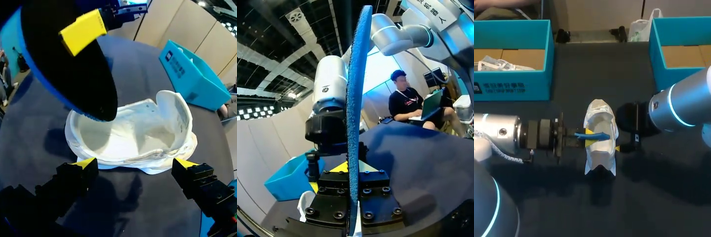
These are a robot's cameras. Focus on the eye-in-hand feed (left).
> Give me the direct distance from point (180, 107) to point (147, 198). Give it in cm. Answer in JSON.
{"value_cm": 19.8}
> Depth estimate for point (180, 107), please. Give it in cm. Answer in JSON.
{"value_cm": 9.8}
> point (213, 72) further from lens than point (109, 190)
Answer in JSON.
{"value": true}
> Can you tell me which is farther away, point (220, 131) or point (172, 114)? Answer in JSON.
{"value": "point (220, 131)"}
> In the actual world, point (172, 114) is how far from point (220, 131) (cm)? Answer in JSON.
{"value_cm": 48.3}
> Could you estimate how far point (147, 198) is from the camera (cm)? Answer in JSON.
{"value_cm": 17.0}
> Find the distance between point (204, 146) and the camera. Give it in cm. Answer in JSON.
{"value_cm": 26.3}
